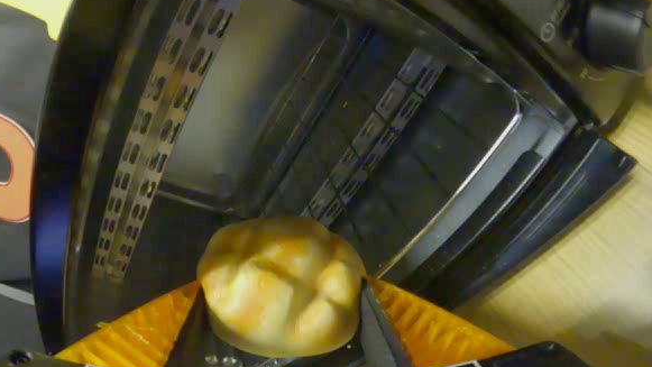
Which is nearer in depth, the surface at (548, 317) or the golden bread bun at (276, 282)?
That would be the golden bread bun at (276, 282).
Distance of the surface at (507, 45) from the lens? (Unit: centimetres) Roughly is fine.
I'd estimate 10 cm.
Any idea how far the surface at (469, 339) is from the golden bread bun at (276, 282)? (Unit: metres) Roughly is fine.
Somewhere around 0.07 m.
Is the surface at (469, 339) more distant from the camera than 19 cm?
No.
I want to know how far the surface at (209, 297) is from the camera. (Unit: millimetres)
Maybe 126 mm.
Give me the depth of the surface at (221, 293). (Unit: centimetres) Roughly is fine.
It's 12 cm away.
